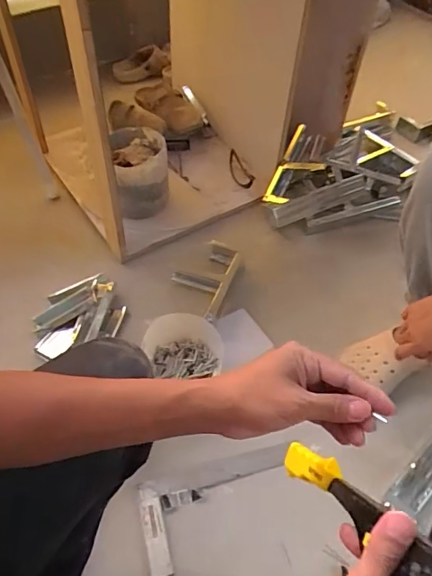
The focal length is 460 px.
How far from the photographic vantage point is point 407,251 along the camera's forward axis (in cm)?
75.8

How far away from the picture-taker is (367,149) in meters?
1.262

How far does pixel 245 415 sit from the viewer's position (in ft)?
1.225

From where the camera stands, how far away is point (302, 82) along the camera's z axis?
1.111 meters

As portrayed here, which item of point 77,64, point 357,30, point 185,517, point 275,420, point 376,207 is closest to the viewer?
point 275,420

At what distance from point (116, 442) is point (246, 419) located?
119mm

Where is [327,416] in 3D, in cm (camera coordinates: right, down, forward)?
(9.3, 10.7, 38.1)

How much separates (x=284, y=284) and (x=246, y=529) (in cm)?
54.9

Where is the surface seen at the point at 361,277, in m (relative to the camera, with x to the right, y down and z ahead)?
(0.343, -0.024, 1.079)

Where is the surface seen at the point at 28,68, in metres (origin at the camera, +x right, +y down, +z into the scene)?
(-0.542, -0.638, 1.328)

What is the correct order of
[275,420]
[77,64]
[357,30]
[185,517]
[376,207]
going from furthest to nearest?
[376,207]
[357,30]
[77,64]
[185,517]
[275,420]

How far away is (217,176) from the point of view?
1.231 meters

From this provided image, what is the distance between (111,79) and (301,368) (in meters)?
1.380

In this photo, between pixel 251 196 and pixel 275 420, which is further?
pixel 251 196

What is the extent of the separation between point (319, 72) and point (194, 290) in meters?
0.595

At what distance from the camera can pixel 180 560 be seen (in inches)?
27.46

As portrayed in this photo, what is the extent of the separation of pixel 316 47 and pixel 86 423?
97.1cm

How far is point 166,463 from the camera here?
2.576 feet

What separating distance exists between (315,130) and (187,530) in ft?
3.151

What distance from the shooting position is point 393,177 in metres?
1.172

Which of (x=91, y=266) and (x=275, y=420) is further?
(x=91, y=266)

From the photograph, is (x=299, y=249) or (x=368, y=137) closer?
(x=299, y=249)

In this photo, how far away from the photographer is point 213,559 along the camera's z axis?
0.704 m
